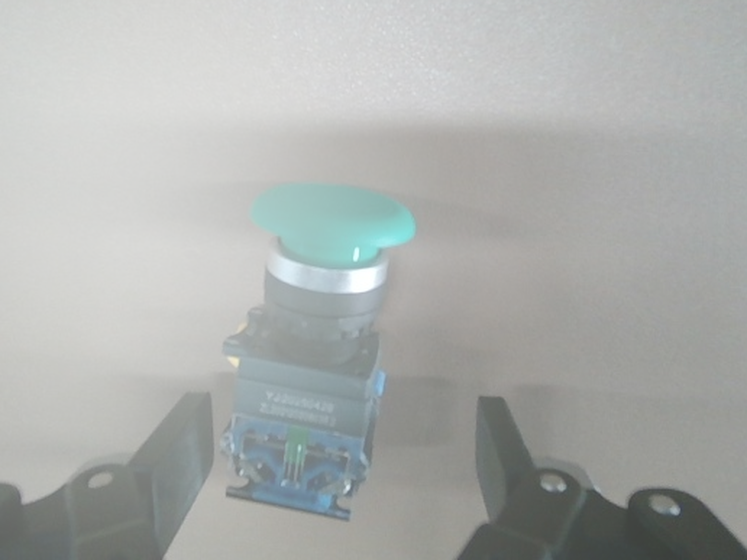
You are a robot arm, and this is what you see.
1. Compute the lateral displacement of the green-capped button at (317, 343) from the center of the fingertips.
0.6 cm left.
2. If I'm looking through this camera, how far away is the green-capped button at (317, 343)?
13.2 cm.
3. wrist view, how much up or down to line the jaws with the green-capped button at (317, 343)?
3.3 cm up.
